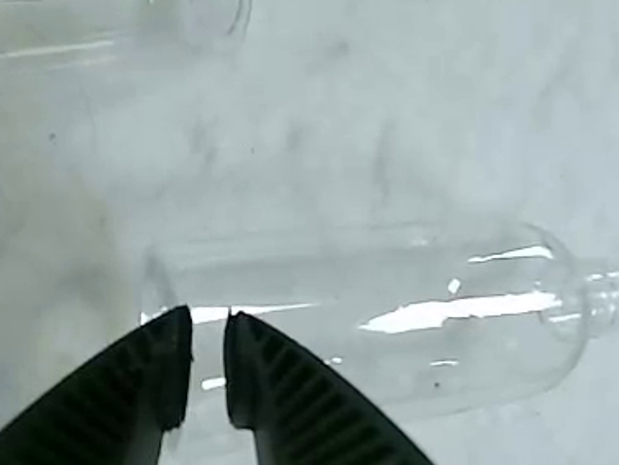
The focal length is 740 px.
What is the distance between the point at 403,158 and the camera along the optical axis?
0.723 ft

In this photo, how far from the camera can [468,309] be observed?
0.727 feet

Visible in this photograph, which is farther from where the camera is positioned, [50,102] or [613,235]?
[613,235]

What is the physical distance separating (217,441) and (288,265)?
0.165ft

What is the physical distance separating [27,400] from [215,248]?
0.199ft

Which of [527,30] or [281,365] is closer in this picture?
[281,365]

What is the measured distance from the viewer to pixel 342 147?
0.698 feet

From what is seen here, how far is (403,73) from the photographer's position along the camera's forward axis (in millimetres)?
222

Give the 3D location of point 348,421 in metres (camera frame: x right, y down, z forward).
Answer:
(0.006, 0.028, 0.109)

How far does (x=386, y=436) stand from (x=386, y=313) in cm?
10.6

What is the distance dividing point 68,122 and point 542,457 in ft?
0.565

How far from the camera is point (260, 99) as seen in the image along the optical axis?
203mm

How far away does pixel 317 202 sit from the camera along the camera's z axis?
0.209 metres

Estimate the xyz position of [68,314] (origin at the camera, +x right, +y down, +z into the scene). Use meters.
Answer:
(-0.060, 0.020, 0.181)

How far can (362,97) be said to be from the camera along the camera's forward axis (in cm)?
21.6

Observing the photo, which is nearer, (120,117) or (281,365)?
(281,365)

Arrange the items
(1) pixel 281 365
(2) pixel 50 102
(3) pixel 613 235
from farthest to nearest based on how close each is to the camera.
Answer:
(3) pixel 613 235, (2) pixel 50 102, (1) pixel 281 365

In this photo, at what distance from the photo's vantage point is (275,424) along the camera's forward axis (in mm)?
110

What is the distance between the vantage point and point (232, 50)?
201mm

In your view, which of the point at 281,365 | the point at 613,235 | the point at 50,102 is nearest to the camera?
the point at 281,365

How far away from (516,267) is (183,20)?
0.122 metres

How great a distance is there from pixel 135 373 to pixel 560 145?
0.173 m

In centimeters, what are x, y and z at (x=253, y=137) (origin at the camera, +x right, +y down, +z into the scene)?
(-1.5, -2.6, 20.2)
